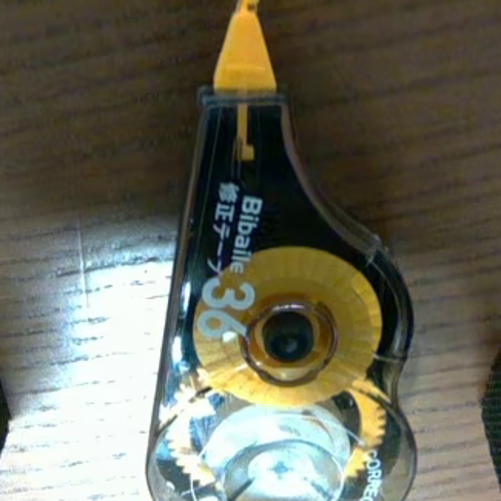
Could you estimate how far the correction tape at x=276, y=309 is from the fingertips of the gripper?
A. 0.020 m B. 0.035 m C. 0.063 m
B. 0.035 m
